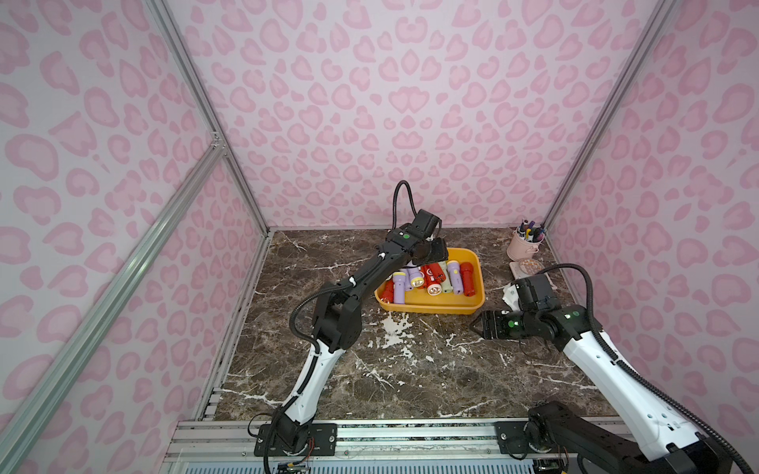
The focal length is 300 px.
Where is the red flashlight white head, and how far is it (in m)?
(435, 288), 1.004 m
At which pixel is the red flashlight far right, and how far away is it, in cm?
(467, 269), 104.7 cm
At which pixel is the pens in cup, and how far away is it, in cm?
(528, 231), 102.3 cm
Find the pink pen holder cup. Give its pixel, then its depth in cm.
(519, 249), 105.4 cm
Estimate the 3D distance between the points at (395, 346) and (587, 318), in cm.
53.7
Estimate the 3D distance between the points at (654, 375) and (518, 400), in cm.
35.7
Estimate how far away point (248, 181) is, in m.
1.091
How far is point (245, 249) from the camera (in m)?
1.151
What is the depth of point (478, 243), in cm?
117.8
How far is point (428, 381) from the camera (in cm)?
84.3
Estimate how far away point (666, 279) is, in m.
0.748
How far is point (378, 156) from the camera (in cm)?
102.6
